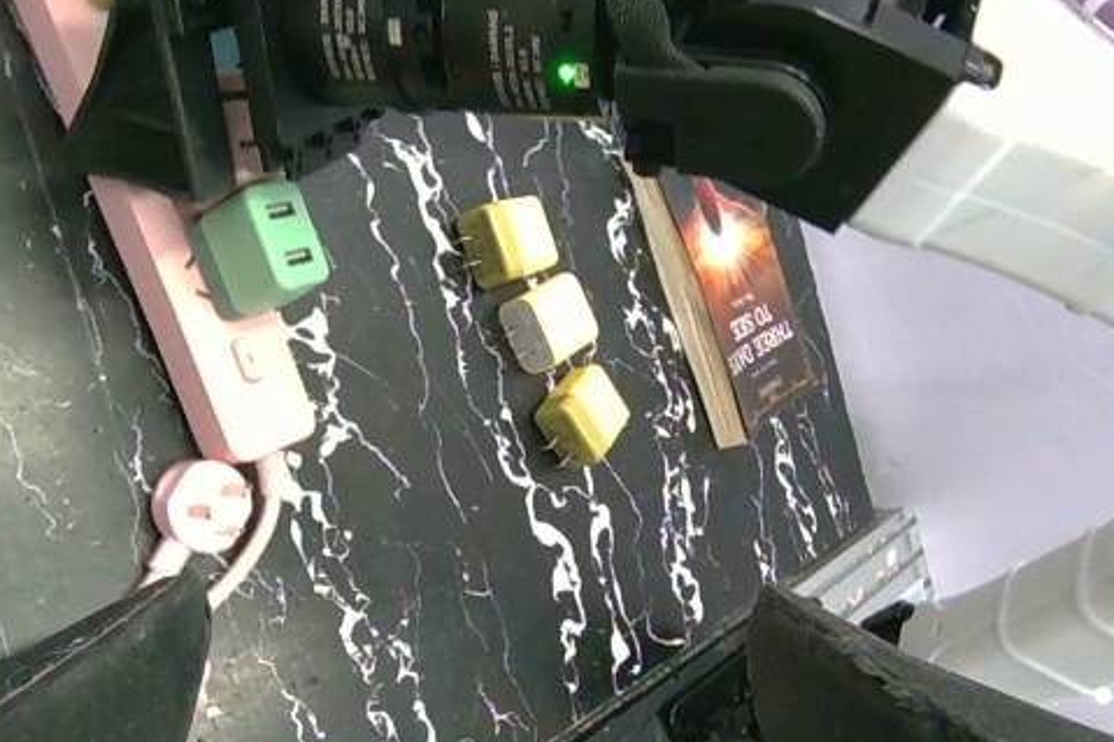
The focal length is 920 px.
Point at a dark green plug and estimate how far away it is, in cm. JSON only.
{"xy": [259, 254], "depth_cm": 32.6}
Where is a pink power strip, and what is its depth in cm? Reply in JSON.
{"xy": [233, 371], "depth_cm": 36.2}
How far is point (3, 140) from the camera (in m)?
0.342
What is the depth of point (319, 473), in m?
0.416
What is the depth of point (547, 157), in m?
0.549
